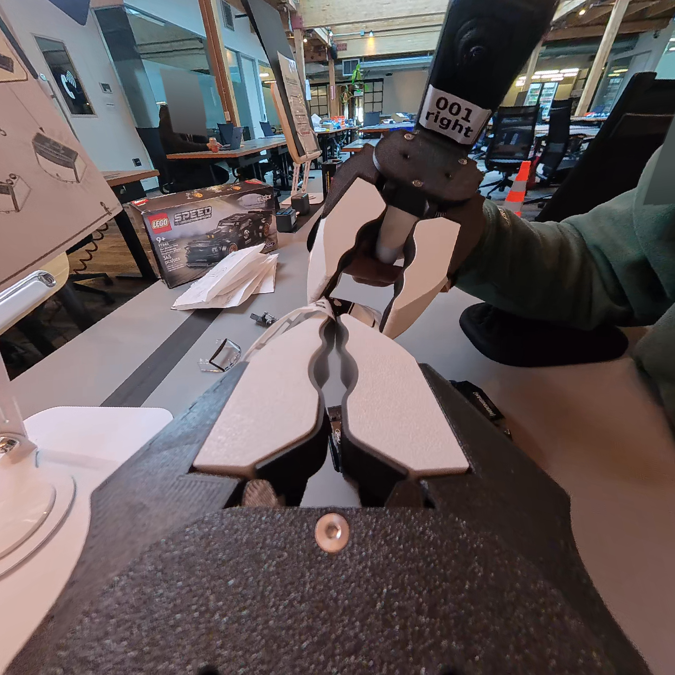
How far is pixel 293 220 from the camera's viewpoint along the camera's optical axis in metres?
0.854

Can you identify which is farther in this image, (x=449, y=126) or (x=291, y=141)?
(x=291, y=141)

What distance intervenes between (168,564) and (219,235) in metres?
0.608

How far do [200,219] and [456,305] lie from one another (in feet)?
1.570

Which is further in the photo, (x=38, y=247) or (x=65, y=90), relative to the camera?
(x=65, y=90)

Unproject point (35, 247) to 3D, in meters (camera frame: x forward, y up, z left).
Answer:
(0.180, 0.057, 0.192)

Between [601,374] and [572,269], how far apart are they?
126 mm

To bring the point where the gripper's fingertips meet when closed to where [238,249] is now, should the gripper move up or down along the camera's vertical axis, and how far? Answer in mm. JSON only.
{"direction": "up", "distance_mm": 182}

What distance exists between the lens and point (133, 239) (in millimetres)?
2118

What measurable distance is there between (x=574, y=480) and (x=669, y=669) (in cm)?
10.2

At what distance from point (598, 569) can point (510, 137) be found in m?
4.713

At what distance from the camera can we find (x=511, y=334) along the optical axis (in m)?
0.357

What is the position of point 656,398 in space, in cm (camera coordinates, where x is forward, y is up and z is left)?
(29.2, -6.3, -32.9)

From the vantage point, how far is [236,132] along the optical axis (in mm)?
3080

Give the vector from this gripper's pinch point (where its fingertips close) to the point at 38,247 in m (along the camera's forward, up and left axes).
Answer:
(0.038, 0.049, 0.190)

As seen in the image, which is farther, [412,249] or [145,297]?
[145,297]

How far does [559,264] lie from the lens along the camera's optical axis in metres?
0.306

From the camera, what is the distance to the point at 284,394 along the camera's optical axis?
3.22 inches

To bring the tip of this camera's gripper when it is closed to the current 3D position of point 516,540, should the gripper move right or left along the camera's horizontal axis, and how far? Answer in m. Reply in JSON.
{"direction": "right", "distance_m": 0.034}

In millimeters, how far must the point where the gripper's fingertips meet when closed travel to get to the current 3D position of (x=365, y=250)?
104

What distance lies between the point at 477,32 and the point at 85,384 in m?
0.477

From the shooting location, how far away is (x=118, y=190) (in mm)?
1664

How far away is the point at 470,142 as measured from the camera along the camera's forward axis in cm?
18.8

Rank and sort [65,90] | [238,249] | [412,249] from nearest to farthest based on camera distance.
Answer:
[412,249], [238,249], [65,90]

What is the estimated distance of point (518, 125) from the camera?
3444mm

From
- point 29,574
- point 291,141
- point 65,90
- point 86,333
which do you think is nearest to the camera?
point 29,574

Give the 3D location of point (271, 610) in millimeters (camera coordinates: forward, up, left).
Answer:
(41, -39, 9)
